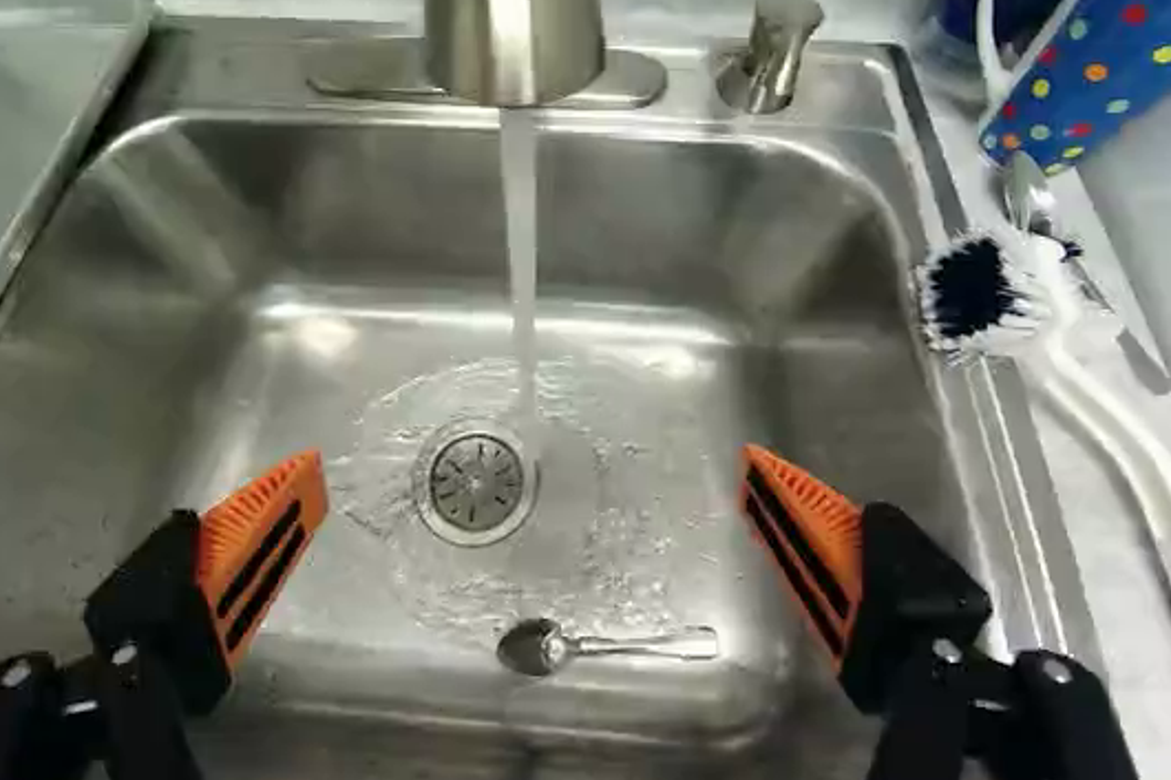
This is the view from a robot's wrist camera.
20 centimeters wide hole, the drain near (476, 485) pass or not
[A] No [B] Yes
B
